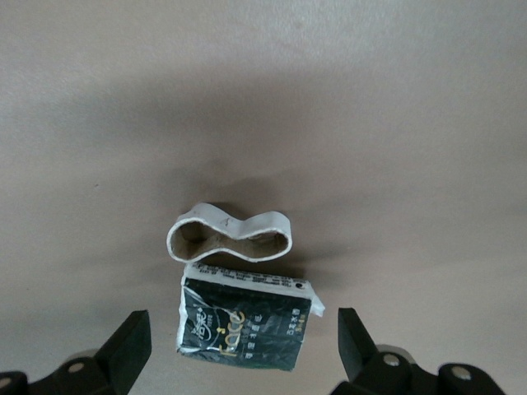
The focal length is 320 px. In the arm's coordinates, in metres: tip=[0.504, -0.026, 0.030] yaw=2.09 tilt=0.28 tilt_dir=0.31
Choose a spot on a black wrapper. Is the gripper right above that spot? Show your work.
Black wrapper: at (244, 319)
Where the gripper would land: (247, 294)
Gap right in the picture ≈ -0.001 m
Gap up in the picture ≈ -0.014 m
Picture right, in the arm's axes = (cos(yaw), sin(yaw)) = (cos(2.09), sin(2.09)) = (-0.496, 0.868)
Picture up, in the arm's axes = (-sin(yaw), cos(yaw)) = (-0.868, -0.496)
Move = gap right × picture right + gap up × picture up = -0.001 × (-0.496, 0.868) + (-0.014) × (-0.868, -0.496) = (0.013, 0.006) m
New position = tip + move = (0.504, -0.026) + (0.013, 0.006) = (0.517, -0.020) m
Length of the move = √(0.013² + 0.006²) = 0.014 m
Lined up (within 0.02 m)? 0.014 < 0.02, so yes
